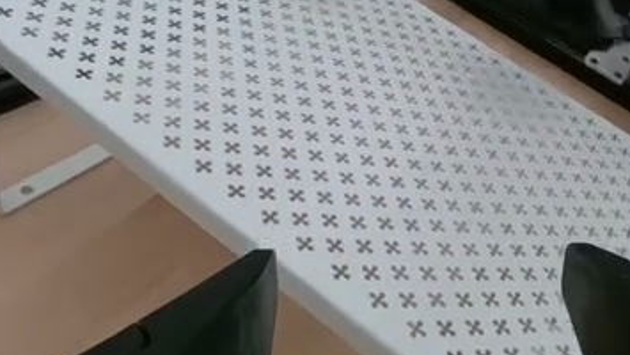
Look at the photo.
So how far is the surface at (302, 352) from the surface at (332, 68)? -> 0.159 metres
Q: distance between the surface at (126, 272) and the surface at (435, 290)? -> 0.197 metres
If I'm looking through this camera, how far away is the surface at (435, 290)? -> 0.205 metres
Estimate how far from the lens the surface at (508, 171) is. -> 0.265 metres
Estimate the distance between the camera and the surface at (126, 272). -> 0.334 metres
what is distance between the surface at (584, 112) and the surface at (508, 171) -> 0.090 metres
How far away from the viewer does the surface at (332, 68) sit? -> 0.284 metres
